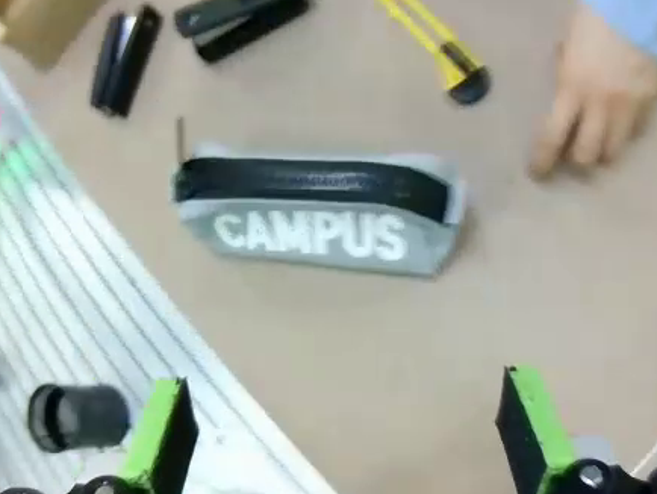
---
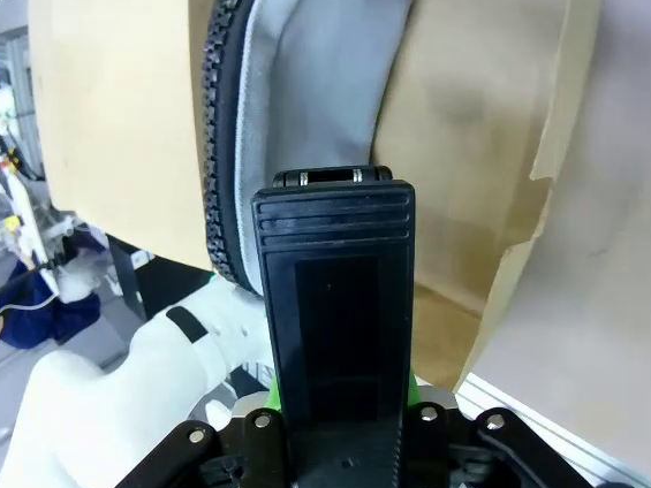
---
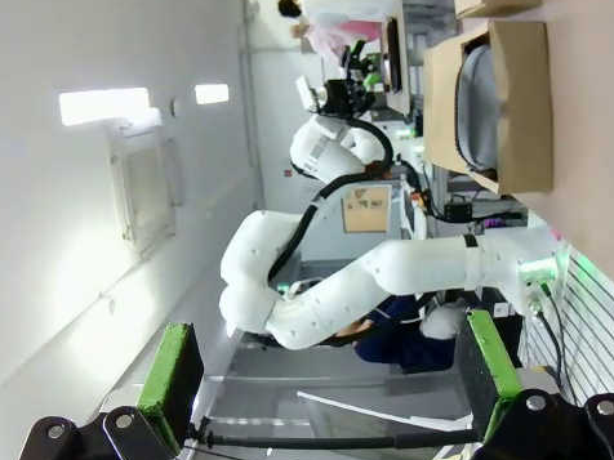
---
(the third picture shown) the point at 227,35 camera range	501 centimeters
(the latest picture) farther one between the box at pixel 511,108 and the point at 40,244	The point at 40,244
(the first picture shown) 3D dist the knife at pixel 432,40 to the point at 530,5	10 centimeters
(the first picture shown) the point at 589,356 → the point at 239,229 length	28 centimeters
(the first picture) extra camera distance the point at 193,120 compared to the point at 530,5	8 centimeters
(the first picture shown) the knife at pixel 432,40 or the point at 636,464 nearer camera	The point at 636,464
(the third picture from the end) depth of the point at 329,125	46 centimeters
